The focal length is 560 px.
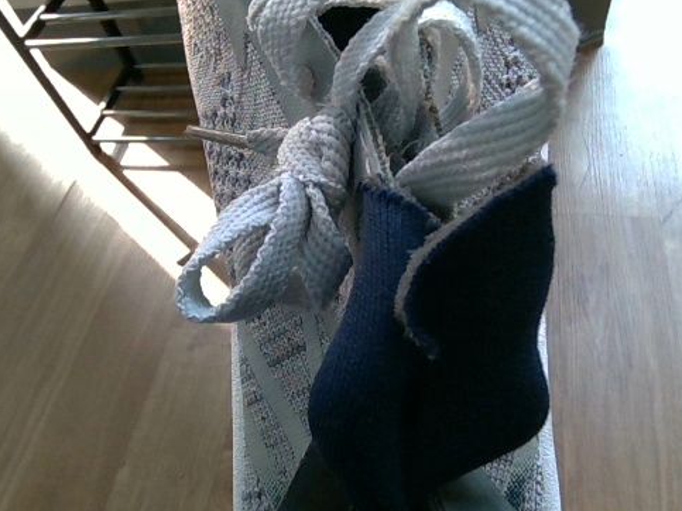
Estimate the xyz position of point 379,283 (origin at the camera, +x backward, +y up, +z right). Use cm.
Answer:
(-6.4, -0.3, 0.4)

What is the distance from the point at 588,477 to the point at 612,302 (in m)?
0.200

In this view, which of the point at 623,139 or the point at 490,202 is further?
the point at 623,139

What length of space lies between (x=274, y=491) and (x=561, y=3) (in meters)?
0.090

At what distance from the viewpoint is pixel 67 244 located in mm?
786

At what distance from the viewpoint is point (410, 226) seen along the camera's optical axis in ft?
0.211

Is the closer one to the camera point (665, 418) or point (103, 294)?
point (665, 418)

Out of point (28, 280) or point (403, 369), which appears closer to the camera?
point (403, 369)

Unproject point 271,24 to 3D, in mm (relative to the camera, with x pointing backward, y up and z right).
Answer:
(-90, 37, -11)

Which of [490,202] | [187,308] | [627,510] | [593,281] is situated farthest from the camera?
[593,281]

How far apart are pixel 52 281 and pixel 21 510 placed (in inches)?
11.66

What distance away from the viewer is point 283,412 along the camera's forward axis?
0.340 feet

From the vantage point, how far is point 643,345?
23.10 inches

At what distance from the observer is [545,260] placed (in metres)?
0.061

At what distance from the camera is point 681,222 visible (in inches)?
26.33

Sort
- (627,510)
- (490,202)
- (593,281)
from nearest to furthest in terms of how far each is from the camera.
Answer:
(490,202)
(627,510)
(593,281)

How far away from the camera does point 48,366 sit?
0.674 meters

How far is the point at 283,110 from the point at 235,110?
0.68 inches

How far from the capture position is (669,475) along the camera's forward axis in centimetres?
50.8

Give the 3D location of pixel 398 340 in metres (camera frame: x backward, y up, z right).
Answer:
(-0.062, -0.010, 0.006)

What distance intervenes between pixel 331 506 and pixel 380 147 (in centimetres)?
4.6

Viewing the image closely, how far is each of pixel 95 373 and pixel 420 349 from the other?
2.222 ft

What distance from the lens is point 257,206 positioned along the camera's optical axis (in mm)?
80
